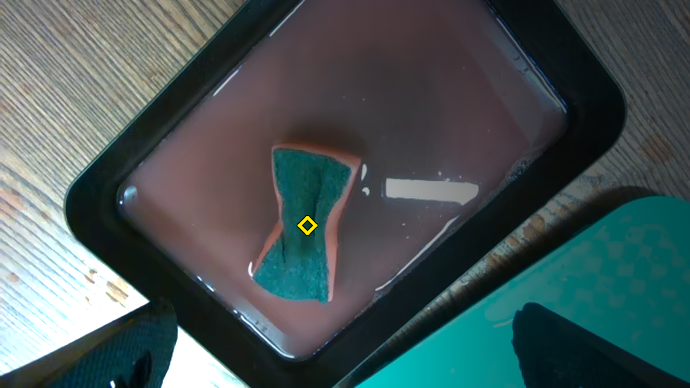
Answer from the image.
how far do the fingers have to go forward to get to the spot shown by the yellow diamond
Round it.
About 4 in.
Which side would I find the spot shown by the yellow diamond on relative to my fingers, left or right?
Left, as far as I can tell.
